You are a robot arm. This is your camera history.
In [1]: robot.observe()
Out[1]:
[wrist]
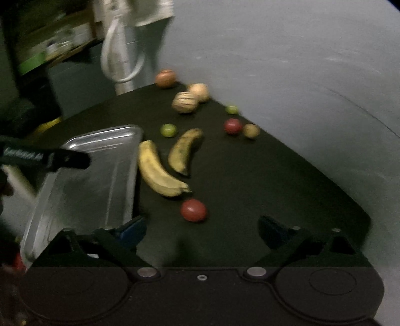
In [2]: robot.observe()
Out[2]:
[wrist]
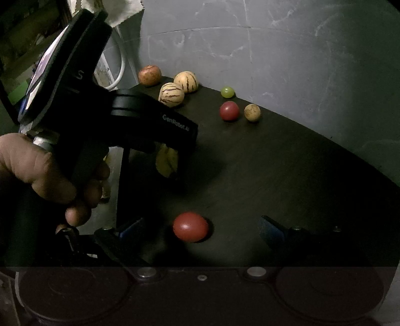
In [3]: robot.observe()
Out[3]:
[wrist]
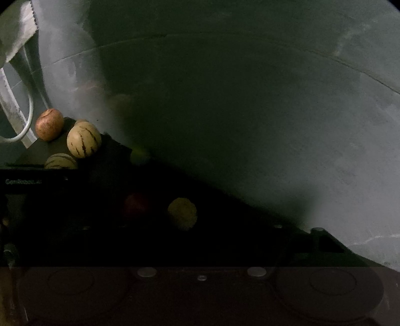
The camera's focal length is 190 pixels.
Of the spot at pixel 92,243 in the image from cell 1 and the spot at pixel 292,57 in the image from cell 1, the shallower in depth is the spot at pixel 92,243 in the image from cell 1.
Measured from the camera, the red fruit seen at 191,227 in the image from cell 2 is 16.1 cm away.
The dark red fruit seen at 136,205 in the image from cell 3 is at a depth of 15.1 cm.
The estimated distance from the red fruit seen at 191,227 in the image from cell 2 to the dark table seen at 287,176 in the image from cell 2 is 12.9 cm.
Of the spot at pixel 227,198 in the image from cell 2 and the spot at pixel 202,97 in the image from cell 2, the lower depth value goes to the spot at pixel 227,198 in the image from cell 2.
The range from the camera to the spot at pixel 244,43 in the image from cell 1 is 30.2 cm.
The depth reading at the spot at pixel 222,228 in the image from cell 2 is 18.1 cm.
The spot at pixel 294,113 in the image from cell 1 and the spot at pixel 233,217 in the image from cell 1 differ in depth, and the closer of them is the spot at pixel 233,217 in the image from cell 1.
